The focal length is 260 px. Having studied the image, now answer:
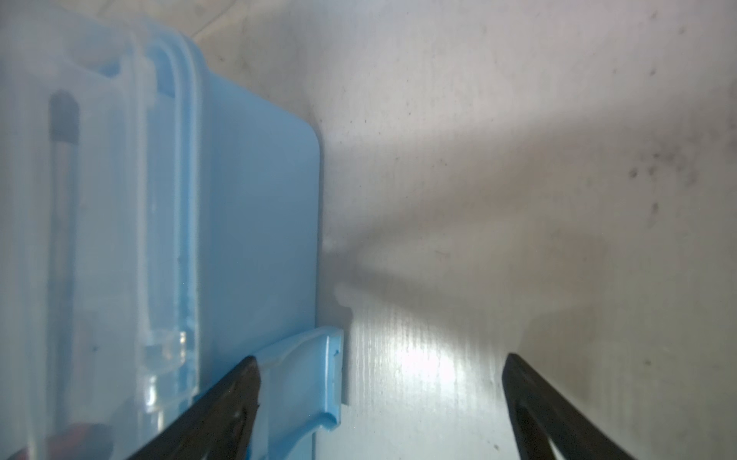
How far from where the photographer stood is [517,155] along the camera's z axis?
10.2 centimetres

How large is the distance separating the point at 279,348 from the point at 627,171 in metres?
0.140

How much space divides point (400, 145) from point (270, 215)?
6.6 centimetres

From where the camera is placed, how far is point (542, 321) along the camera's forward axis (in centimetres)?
10.0

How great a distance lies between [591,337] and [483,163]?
0.235ft

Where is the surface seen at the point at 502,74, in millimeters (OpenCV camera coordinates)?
(53, -57, 103)

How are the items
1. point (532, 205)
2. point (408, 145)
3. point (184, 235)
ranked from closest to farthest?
point (184, 235)
point (532, 205)
point (408, 145)

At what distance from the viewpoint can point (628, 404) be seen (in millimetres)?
89

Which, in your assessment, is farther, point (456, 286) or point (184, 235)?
point (456, 286)

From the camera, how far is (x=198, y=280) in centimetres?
7.8

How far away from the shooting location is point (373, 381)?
13.2 centimetres

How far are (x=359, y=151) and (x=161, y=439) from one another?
118 millimetres

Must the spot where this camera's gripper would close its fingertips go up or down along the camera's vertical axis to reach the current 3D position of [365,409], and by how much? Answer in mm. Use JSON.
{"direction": "down", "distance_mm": 38}

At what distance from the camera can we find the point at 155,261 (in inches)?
2.97

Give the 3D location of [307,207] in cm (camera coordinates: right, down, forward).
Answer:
(-3.2, -1.0, 13.1)

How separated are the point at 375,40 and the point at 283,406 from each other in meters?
0.161

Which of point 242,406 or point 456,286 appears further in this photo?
point 456,286

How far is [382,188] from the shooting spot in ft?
0.418

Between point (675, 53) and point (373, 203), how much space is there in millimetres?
114

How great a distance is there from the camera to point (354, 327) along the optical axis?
5.37 inches

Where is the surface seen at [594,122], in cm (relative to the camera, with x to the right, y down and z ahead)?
(7.9, -3.5, 9.1)

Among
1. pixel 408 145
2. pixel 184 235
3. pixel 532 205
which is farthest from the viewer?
pixel 408 145

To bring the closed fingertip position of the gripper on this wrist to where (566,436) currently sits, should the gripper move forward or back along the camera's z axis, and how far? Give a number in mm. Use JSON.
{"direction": "back", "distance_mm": 30}

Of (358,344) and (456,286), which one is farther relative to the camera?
(358,344)

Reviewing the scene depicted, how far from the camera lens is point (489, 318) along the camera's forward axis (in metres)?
0.108

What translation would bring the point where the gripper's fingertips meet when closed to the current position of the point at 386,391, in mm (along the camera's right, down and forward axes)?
(8, 26, 34)

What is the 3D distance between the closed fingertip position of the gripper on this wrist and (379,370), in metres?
0.039
